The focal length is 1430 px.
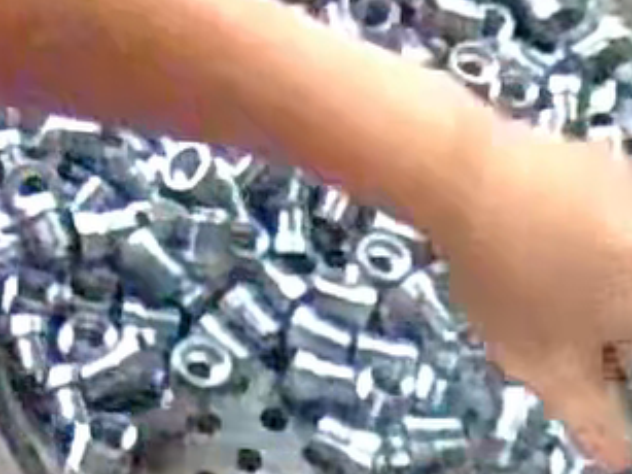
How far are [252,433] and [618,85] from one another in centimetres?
24.8

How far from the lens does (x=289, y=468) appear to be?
1.651 ft

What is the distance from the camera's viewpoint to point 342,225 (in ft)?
1.86

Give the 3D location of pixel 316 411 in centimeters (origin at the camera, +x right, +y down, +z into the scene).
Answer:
(0.0, 6.2, 51.5)

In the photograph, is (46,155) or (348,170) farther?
(46,155)

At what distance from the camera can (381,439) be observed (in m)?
0.51

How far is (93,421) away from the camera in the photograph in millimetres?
468

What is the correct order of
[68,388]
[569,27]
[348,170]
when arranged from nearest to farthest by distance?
[348,170], [68,388], [569,27]

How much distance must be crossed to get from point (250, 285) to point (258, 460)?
0.07m

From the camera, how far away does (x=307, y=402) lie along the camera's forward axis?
517 millimetres

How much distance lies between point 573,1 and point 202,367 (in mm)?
262

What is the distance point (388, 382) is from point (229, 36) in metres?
0.16

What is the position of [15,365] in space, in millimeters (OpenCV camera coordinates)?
(-102, 44, 480)

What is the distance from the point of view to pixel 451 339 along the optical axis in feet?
1.78

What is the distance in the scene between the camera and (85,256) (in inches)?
20.01

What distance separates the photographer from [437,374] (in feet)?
1.74

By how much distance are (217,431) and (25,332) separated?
0.251ft

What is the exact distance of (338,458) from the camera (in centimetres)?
50.4

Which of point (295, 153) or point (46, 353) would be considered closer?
point (295, 153)

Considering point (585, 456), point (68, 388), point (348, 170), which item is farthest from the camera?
point (585, 456)

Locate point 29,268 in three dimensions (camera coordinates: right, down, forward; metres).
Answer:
(-0.102, 0.011, 0.502)

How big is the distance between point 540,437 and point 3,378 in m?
0.19
